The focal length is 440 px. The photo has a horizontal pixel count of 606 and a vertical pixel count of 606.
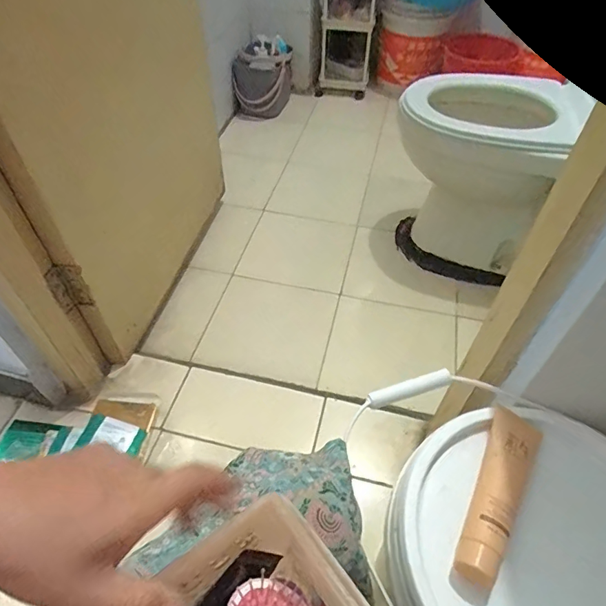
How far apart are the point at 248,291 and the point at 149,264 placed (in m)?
0.267

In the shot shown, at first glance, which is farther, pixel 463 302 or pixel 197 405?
pixel 463 302

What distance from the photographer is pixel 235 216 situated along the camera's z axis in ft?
4.527

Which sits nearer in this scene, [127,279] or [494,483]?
[494,483]

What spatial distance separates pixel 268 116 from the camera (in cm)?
178.5

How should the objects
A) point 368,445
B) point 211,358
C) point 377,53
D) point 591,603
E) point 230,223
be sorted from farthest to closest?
point 377,53
point 230,223
point 211,358
point 368,445
point 591,603

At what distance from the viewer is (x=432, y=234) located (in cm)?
126.4

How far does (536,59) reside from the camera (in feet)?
5.563

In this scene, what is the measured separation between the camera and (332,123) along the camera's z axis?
179.9cm

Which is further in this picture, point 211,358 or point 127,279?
point 211,358

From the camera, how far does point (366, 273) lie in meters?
1.220

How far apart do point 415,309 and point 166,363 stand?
24.90 inches

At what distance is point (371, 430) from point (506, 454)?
0.432 m

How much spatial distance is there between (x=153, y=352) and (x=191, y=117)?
590mm

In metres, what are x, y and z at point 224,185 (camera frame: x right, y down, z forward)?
(-0.250, -0.373, 1.407)

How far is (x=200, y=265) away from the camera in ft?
4.052

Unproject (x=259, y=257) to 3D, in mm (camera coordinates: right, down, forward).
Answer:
(-124, -130, 1276)

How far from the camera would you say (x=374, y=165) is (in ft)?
5.282

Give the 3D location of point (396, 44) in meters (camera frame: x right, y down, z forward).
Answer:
(0.395, -1.086, 1.862)

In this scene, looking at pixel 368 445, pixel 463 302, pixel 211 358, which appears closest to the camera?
pixel 368 445

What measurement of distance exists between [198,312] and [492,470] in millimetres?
820

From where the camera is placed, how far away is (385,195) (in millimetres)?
1473

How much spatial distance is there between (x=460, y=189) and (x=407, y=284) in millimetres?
289
